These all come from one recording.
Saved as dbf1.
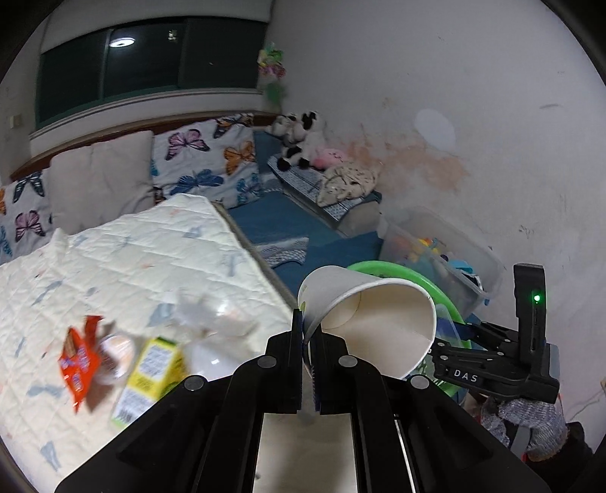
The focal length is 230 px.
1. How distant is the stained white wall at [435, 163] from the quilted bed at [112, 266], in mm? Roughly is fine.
1074 mm
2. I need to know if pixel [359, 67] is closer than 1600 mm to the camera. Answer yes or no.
yes
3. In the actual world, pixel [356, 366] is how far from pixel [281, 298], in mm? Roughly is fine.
Around 262 mm, point to point.
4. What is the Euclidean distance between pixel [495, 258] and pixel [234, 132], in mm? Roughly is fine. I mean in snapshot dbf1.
Close to 1305 mm.
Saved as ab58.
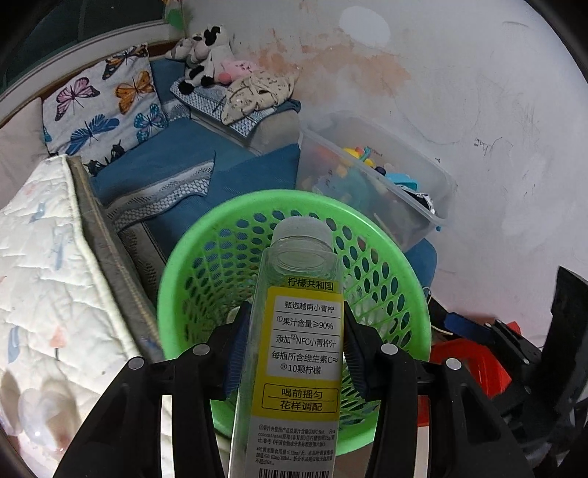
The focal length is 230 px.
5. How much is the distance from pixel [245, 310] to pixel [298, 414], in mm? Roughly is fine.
About 55 mm apart.
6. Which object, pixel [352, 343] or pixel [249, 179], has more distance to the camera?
Pixel [249, 179] is deeper.
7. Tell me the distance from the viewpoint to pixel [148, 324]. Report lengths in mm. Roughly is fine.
It's roughly 157 mm from the lens.
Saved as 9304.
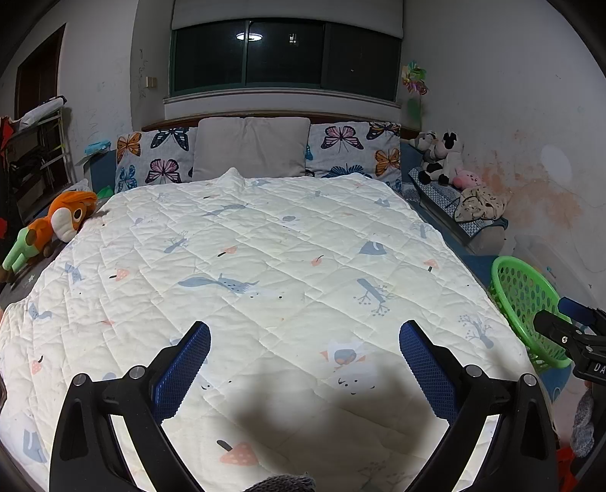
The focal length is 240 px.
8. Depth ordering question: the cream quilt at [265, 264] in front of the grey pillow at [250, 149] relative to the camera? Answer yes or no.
yes
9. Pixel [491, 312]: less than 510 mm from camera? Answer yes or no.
yes
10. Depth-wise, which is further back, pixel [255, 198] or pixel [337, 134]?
It would be pixel [337, 134].
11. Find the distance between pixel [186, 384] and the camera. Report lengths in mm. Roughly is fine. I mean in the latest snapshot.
About 75 mm from the camera.
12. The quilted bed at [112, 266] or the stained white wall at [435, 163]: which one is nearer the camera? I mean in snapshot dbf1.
The nearer one is the quilted bed.
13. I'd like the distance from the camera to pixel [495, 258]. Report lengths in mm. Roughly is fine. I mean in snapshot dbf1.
Close to 664 mm.
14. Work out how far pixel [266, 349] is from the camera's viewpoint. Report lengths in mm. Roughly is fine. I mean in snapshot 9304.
207 mm from the camera.
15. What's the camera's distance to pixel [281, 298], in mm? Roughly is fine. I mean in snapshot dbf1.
The camera is 331 mm from pixel [281, 298].
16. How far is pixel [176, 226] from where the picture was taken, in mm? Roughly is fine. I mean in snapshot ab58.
Pixel [176, 226] sits about 556 mm away.
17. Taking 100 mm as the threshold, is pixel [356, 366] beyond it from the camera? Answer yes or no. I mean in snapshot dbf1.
no
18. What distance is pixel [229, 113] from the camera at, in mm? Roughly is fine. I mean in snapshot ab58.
703 mm.
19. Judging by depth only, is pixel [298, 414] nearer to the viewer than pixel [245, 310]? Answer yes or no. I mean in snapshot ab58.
yes
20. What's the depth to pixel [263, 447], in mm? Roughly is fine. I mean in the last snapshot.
Around 129 mm.
